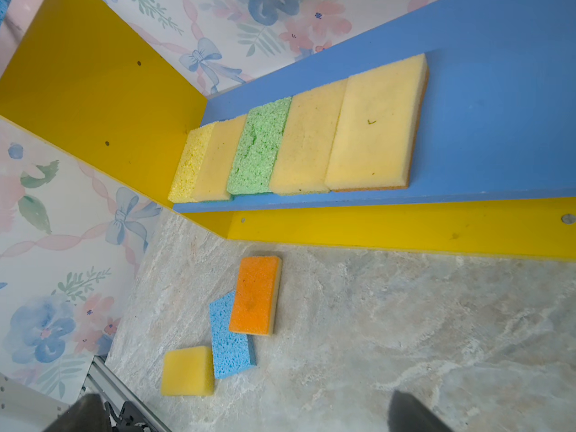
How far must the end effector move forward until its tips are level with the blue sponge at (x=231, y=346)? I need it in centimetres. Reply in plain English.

The approach depth from the fingertips to the blue sponge at (x=231, y=346) is about 30.3 cm.

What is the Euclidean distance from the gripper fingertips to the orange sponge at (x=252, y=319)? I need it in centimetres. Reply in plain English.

From the end effector fingertips to the orange sponge at (x=252, y=319) it is 37.6 cm.

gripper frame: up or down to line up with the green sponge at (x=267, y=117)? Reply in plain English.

In gripper coordinates, pointing straight at the green sponge at (x=267, y=117) requires the gripper to move up.

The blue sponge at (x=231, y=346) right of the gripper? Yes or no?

No.

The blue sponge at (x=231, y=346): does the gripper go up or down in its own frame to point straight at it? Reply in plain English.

In the gripper frame, pointing straight at the blue sponge at (x=231, y=346) requires the gripper to move down.

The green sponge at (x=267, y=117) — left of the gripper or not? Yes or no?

No.

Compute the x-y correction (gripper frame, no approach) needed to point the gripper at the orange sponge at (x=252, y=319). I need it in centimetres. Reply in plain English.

To line the gripper up with the orange sponge at (x=252, y=319) in its own frame, it should move 1.3 cm to the right and 22.9 cm down.

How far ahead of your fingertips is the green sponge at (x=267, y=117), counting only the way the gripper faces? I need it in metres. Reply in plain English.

Only counting the approach direction, the green sponge at (x=267, y=117) is forward of the fingertip plane by 0.347 m.

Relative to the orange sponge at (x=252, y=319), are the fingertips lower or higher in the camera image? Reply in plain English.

The fingertips are lower in the camera image.

